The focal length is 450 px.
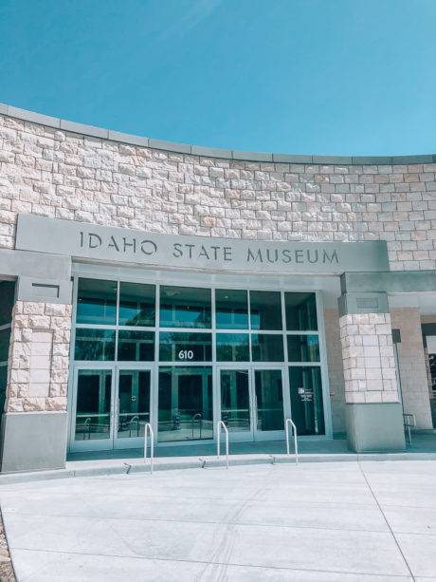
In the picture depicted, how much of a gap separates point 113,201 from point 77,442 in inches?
235

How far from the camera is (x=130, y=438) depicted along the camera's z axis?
11.9 m

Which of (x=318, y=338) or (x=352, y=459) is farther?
(x=318, y=338)

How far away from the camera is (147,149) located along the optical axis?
11156mm

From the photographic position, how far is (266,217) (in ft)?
38.2

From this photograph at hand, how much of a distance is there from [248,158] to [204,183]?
4.67ft

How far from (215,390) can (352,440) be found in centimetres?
381

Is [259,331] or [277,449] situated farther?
[259,331]

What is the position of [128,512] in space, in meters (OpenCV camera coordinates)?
(-1.20, 2.95, 6.08)

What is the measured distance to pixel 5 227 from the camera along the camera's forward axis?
929 centimetres

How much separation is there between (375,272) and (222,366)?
487 centimetres

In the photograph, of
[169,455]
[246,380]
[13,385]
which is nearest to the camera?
[13,385]

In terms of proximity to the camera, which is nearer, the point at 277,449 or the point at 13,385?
the point at 13,385

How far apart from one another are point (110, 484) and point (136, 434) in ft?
13.3

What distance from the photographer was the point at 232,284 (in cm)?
1282

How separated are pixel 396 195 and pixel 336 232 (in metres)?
1.96

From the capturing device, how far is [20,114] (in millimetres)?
9883

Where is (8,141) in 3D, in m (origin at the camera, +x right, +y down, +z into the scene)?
(-4.47, -3.17, 9.69)

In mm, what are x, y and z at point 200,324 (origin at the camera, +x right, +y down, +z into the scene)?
(-504, 954, 13086)

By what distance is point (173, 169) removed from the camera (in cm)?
1130

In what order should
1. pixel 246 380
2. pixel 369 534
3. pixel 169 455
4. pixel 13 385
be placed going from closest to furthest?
pixel 369 534
pixel 13 385
pixel 169 455
pixel 246 380

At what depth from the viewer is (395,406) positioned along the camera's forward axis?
10.9 m

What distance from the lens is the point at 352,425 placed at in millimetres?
11016
